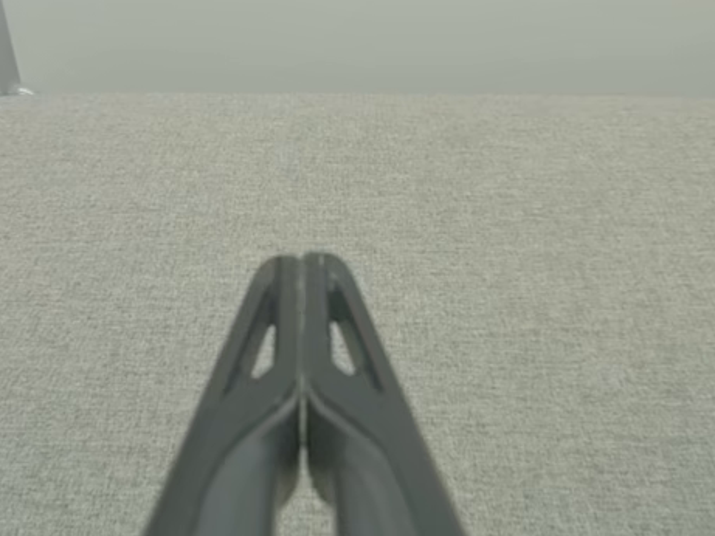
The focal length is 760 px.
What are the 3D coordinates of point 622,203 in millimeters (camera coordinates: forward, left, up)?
(346, -115, 29)

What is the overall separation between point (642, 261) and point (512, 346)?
0.078 meters

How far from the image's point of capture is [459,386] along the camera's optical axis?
0.257 metres

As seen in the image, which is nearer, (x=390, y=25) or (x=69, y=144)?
(x=69, y=144)

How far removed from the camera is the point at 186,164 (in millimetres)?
363

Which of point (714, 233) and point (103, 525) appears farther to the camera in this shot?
point (714, 233)

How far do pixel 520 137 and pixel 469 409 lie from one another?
190mm

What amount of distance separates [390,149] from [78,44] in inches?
12.99

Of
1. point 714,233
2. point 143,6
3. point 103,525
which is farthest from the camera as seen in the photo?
point 143,6

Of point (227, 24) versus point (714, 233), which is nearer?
point (714, 233)

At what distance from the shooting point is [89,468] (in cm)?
22.6

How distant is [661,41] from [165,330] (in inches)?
19.59

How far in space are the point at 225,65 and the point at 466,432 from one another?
424mm

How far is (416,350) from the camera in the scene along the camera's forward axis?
26.9 centimetres

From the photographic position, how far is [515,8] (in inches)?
22.78

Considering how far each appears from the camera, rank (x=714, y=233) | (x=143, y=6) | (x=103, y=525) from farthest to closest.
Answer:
1. (x=143, y=6)
2. (x=714, y=233)
3. (x=103, y=525)

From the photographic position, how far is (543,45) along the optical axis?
0.600 metres

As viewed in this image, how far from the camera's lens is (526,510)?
223mm

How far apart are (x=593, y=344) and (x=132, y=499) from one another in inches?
6.41

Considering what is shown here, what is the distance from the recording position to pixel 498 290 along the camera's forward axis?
29.6cm

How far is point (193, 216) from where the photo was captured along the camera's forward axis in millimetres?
327

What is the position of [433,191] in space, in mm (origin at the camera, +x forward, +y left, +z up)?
(349, -34, 35)

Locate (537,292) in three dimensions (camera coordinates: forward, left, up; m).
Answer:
(0.295, -0.067, -0.009)
